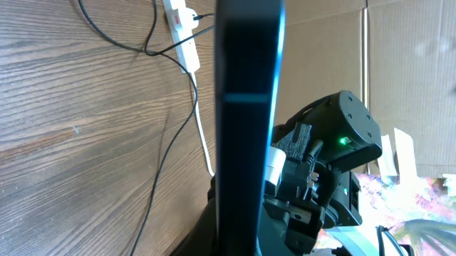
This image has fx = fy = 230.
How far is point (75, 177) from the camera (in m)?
0.367
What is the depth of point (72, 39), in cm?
36.7
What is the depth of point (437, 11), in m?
0.689
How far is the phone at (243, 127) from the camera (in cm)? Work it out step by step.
True size ≈ 1.1 cm
Endpoints: (215, 127), (271, 128)
Size in pixels = sqrt((271 - 215)^2 + (128 - 127)^2) = 56 px
Depth = focal length * true size / size in pixels = 230 * 1.1 / 56 = 4.5 cm
